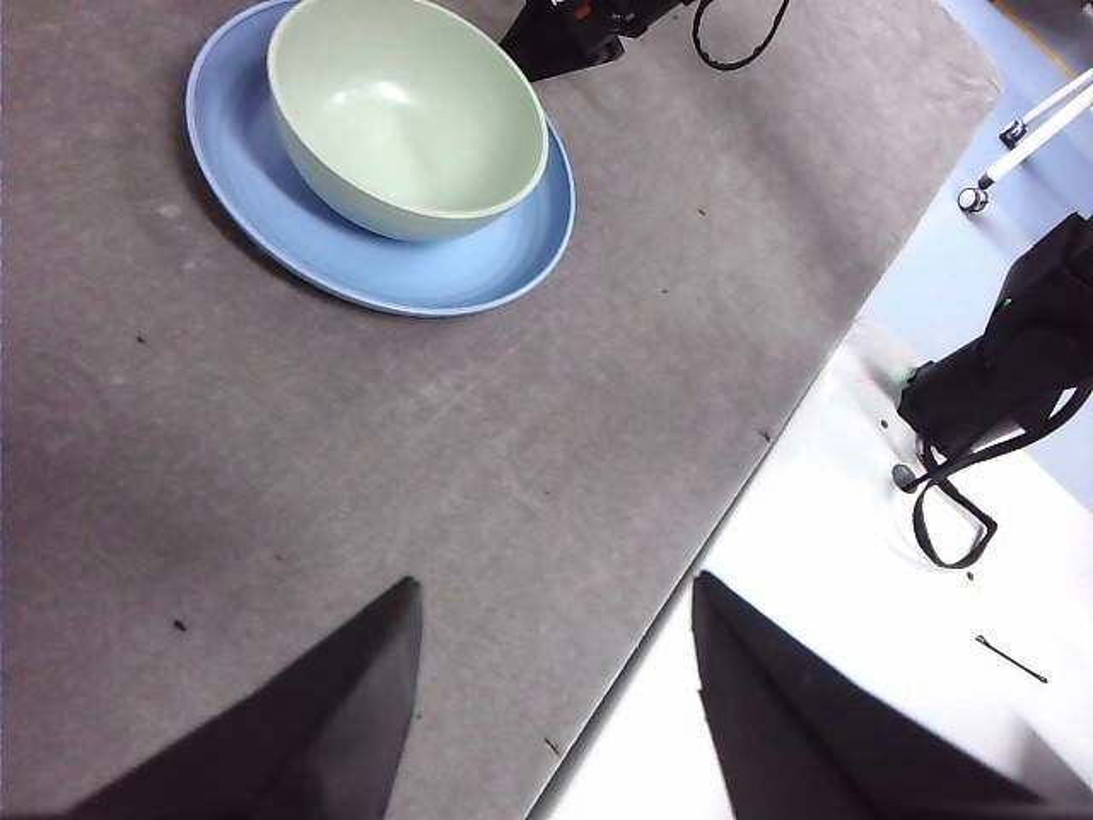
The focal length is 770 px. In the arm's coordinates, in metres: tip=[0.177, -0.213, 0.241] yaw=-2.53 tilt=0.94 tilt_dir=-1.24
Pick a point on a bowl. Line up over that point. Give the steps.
Bowl: pixel (412, 123)
Going straight down, the gripper lands at: (358, 759)
Gap right in the picture ≈ -0.015 m, ignoring height (the point only appears right of the landing spot because of the viewpoint)
Gap up in the picture ≈ 0.330 m
Picture right, in the arm's axes = (cos(yaw), sin(yaw)) = (cos(-2.53), sin(-2.53)) = (-0.819, -0.574)
Picture up, in the arm's axes = (-sin(yaw), cos(yaw)) = (0.574, -0.819)
Move = gap right * picture right + gap up * picture up = -0.015 * (-0.819, -0.574) + 0.330 * (0.574, -0.819) = (0.202, -0.262) m
Goal = tip + move = (0.177, -0.213) + (0.202, -0.262) = (0.379, -0.475) m
Length of the move = sqrt(0.202^2 + (-0.262)^2) = 0.331 m
Lined up before the move (within 0.02 m)? 0.331 >= 0.02, so no
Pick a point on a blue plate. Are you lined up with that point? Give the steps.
Blue plate: pixel (468, 274)
Going straight down, the gripper lands at: (358, 759)
Gap right in the picture ≈ 0.026 m
Gap up in the picture ≈ 0.237 m
Picture right, in the arm's axes = (cos(yaw), sin(yaw)) = (cos(-2.53), sin(-2.53)) = (-0.819, -0.574)
Picture up, in the arm's axes = (-sin(yaw), cos(yaw)) = (0.574, -0.819)
Move = gap right * picture right + gap up * picture up = 0.026 * (-0.819, -0.574) + 0.237 * (0.574, -0.819) = (0.115, -0.209) m
Goal = tip + move = (0.177, -0.213) + (0.115, -0.209) = (0.292, -0.422) m
Length of the move = sqrt(0.115^2 + (-0.209)^2) = 0.239 m
Lined up (within 0.02 m)? 0.239 >= 0.02, so no
